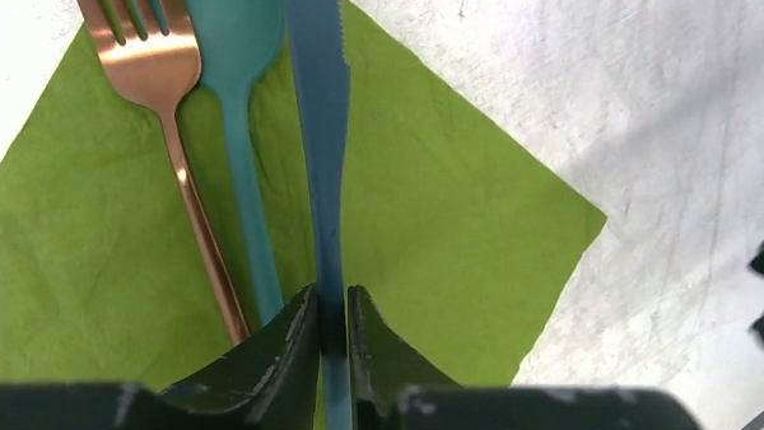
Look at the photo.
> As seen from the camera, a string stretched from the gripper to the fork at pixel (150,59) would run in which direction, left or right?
left
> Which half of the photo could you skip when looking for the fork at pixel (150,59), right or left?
right
